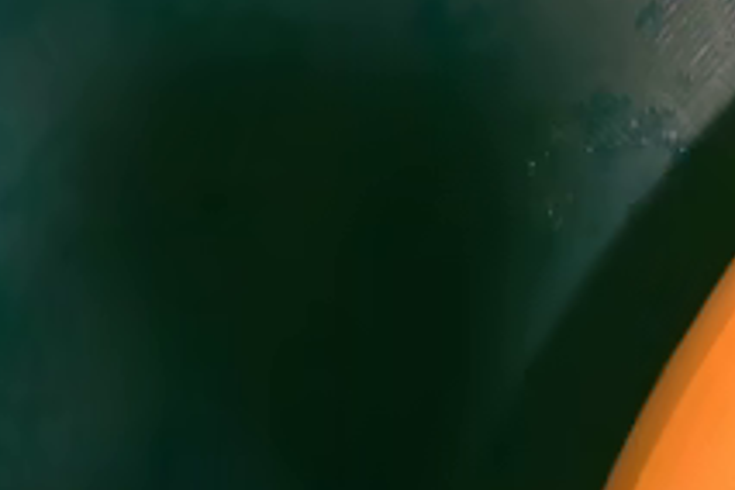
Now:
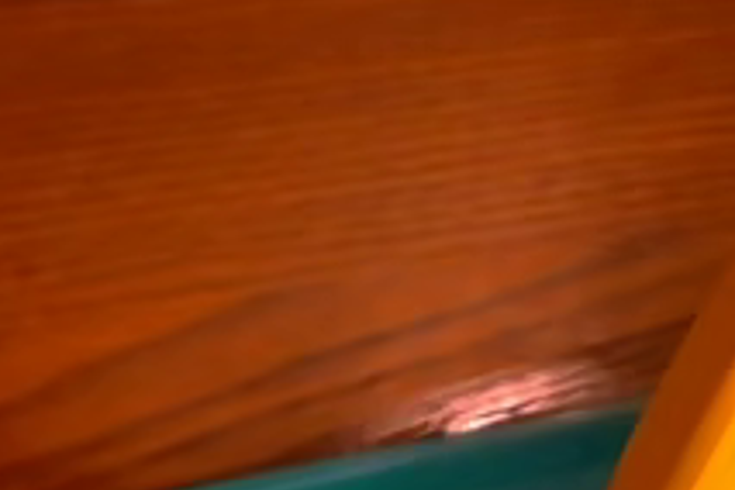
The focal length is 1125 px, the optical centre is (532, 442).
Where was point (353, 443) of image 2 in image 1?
out of view
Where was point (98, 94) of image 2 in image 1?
out of view
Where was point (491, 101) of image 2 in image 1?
out of view
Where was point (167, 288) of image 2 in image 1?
out of view
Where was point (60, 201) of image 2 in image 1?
out of view
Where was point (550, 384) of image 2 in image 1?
out of view
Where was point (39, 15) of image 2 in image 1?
out of view
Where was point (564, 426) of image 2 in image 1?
out of view
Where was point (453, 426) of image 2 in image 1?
out of view
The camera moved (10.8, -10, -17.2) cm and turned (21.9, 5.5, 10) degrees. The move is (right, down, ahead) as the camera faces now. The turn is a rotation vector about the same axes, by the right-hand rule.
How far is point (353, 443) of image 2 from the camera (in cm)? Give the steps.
Match in image 1: out of view, so can't triangulate
Depth by eye ≈ 28.8 cm
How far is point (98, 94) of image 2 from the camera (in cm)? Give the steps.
Match in image 1: out of view, so can't triangulate
Depth by eye ≈ 28.4 cm
